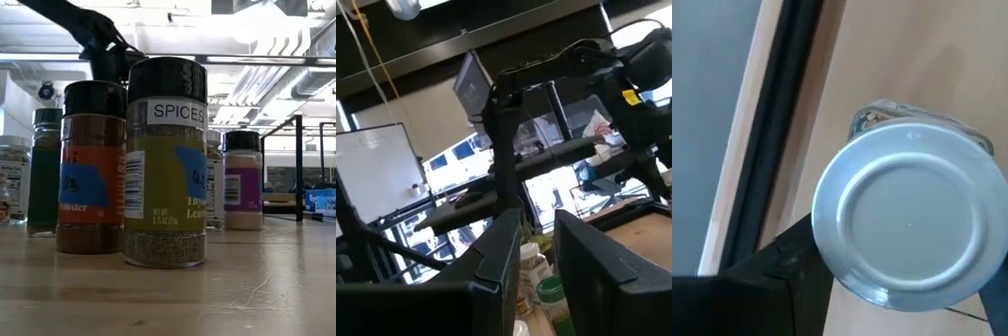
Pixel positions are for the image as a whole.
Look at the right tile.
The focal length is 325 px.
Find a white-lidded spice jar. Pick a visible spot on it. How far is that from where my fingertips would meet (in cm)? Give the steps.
Where the fingertips would meet: pixel (904, 215), depth ≈ 11.0 cm
White-lidded spice jar: pixel (912, 214), depth ≈ 7.2 cm
Ahead = object depth − fingertip depth = 7.2 − 11.0 = -3.8 cm
Right of the fingertips ≈ -0.2 cm
Down from the fingertips ≈ -0.7 cm
Straight-line distance = √(ahead² + right² + down²) = √((-3.8)² + (-0.2)² + (-0.7)²) = 3.9 cm
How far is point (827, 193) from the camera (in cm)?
7.3
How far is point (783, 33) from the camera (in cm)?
20.9
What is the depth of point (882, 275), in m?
0.074
